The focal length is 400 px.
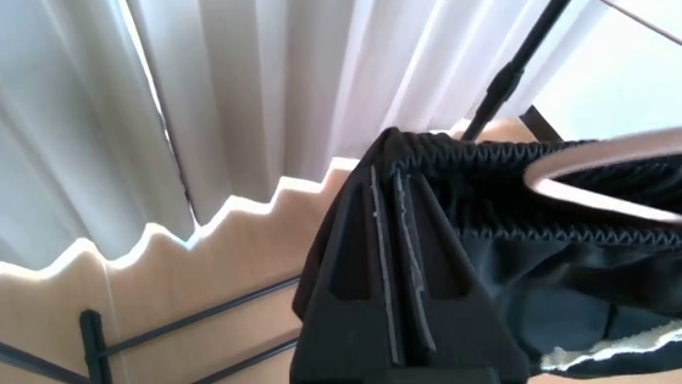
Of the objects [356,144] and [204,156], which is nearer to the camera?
[204,156]

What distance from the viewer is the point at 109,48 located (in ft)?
2.33

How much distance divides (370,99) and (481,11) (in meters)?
0.38

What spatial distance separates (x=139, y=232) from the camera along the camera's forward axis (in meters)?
1.19

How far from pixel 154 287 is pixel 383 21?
0.95 m

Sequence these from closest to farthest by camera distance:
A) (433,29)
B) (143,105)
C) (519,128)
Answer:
1. (143,105)
2. (433,29)
3. (519,128)

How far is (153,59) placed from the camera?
76.0 centimetres

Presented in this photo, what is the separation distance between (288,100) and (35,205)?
638 millimetres

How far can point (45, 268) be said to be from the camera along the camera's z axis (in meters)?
1.12

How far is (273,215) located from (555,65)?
3.846 feet

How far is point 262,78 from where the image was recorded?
3.101ft

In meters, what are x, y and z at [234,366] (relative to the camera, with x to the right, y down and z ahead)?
(-0.281, 0.467, 1.061)

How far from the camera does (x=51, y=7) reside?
2.031ft

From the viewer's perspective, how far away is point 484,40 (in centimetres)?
118.3

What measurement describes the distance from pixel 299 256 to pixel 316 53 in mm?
627

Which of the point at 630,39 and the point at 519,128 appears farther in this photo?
the point at 519,128

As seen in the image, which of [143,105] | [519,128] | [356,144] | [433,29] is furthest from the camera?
[519,128]

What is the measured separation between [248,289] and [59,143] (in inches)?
24.12

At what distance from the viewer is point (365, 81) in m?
1.12

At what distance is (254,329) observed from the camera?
1.12 metres

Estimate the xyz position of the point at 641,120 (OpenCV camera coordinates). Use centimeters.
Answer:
(101.2, -24.3, 129.5)

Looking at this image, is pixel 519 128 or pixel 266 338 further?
pixel 519 128

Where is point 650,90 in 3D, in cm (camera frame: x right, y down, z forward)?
(100.1, -32.7, 124.2)
